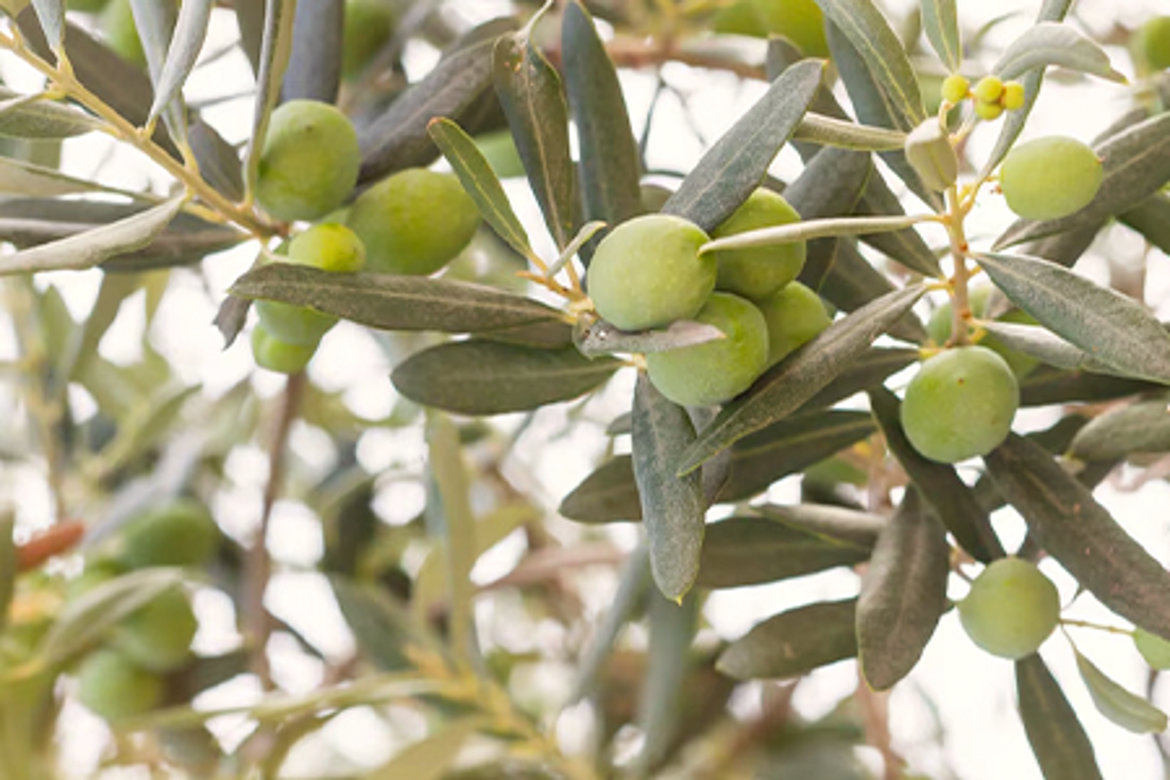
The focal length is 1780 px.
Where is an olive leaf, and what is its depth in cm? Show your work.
Location: (799, 375)
Opposite edges: (679, 466), (921, 287)
Size in the image = sqrt((921 - 679)**2 + (466 - 287)**2) = 301 px
Actual size ~ 4.7 cm
Distance = focal length * actual size / size in the image = 1780 * 4.7 / 301 = 27.8 cm
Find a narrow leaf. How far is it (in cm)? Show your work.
Location: (393, 300)
Opposite edges: (237, 282), (562, 321)
Size in the image = sqrt((562 - 237)**2 + (321 - 282)**2) = 327 px
Actual size ~ 5.4 cm
Distance = focal length * actual size / size in the image = 1780 * 5.4 / 327 = 29.4 cm
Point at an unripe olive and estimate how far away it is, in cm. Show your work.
Location: (414, 222)
Opposite edges: (357, 232), (477, 209)
Size in the image = sqrt((477 - 357)**2 + (232 - 209)**2) = 122 px
Actual size ~ 2.2 cm
Distance = focal length * actual size / size in the image = 1780 * 2.2 / 122 = 32.1 cm
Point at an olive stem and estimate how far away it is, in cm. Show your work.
Location: (958, 269)
Opposite edges: (952, 185), (960, 344)
Size in the image = sqrt((960 - 952)**2 + (344 - 185)**2) = 159 px
Actual size ~ 2.8 cm
Distance = focal length * actual size / size in the image = 1780 * 2.8 / 159 = 31.3 cm
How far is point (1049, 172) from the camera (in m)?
0.277
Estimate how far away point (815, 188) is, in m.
0.310
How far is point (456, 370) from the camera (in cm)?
32.3
